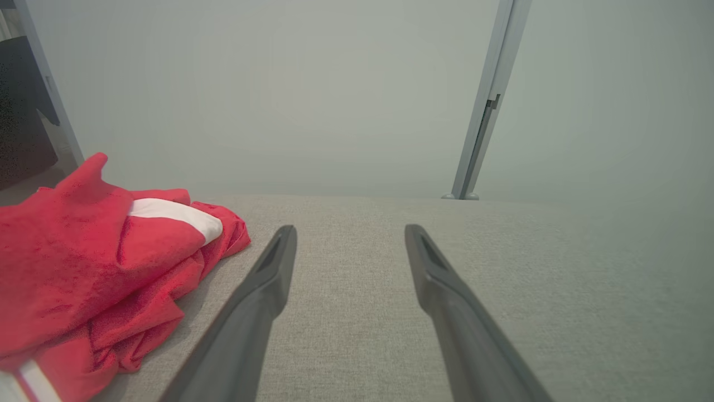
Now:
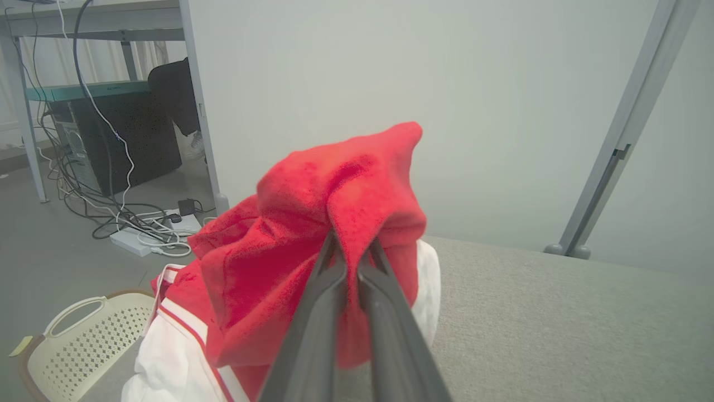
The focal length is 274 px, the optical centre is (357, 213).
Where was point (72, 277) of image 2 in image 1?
out of view
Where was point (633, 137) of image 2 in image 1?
[501, 88]
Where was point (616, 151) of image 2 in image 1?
[489, 101]
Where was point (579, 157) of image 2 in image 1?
[458, 109]
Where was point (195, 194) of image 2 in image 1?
hidden
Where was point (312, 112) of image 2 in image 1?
[186, 78]
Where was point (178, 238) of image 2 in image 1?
hidden
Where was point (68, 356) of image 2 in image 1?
out of view
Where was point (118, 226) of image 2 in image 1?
out of view
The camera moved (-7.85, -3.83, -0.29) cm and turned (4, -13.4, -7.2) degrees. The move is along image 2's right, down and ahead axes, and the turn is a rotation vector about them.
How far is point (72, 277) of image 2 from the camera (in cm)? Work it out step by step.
Same point in image 1: out of view, so can't triangulate
Depth ~ 87.9 cm
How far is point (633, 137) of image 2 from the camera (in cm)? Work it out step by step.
Same point in image 1: (501, 88)
Lens distortion: too large to triangulate
Depth ~ 56.3 cm
